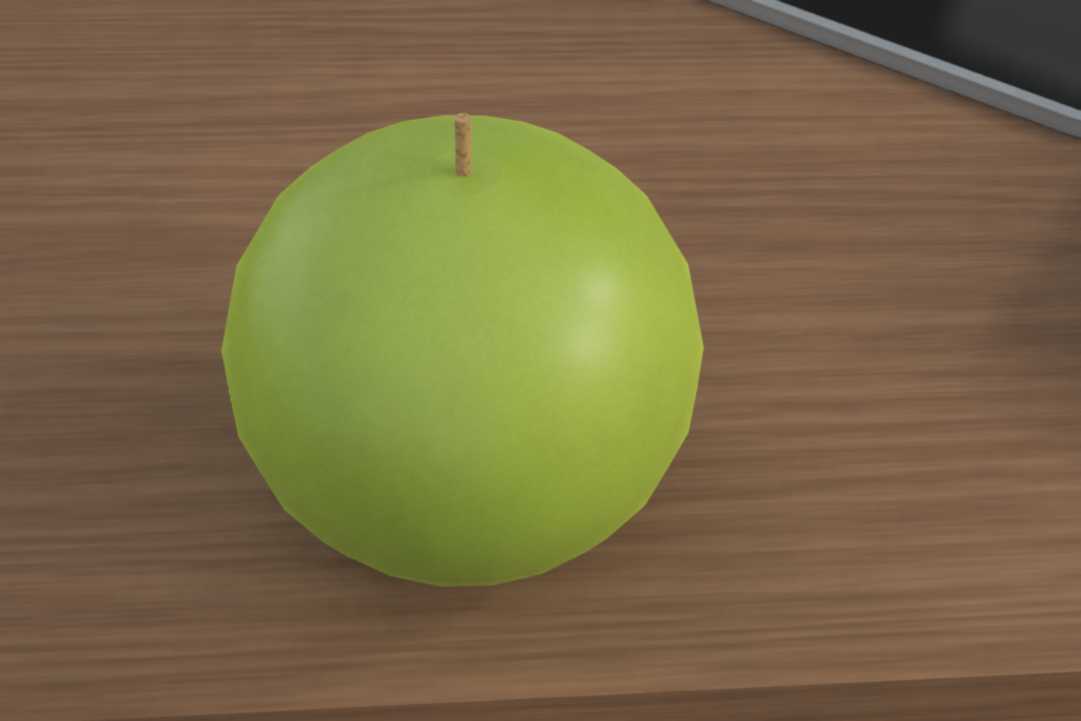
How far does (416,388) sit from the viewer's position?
201mm

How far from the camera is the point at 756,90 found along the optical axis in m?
0.375

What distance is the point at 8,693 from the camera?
0.233 metres

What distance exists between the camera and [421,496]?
20.7cm

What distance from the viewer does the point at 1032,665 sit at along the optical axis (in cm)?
24.5

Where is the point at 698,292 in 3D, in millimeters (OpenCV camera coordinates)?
(36, -16, 314)

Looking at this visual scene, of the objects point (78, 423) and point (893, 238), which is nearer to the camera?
point (78, 423)

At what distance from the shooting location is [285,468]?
21.7cm

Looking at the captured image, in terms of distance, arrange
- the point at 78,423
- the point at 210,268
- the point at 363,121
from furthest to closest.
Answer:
1. the point at 363,121
2. the point at 210,268
3. the point at 78,423

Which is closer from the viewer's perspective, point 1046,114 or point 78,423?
point 78,423

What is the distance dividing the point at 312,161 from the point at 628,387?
161 millimetres

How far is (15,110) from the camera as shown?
0.357 metres

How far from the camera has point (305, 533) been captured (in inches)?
10.22

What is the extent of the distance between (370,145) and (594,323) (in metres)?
0.050

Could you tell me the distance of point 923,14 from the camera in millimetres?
392

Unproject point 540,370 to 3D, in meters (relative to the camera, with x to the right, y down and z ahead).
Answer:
(0.000, 0.001, 0.203)

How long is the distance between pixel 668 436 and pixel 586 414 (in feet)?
0.069

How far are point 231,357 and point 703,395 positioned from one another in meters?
0.108

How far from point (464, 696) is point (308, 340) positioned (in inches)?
2.82

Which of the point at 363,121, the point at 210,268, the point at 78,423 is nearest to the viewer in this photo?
the point at 78,423

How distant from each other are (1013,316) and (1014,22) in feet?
0.395

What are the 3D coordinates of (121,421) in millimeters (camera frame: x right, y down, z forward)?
(-86, 13, 279)

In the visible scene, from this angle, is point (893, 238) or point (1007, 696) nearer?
point (1007, 696)
